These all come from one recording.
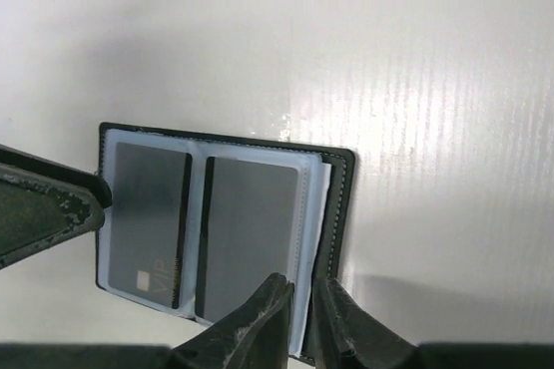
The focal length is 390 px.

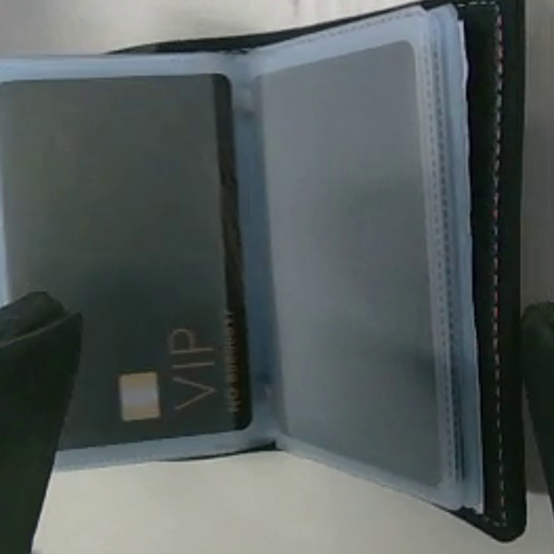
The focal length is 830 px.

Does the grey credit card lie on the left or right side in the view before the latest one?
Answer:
left
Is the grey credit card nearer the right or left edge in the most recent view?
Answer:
left
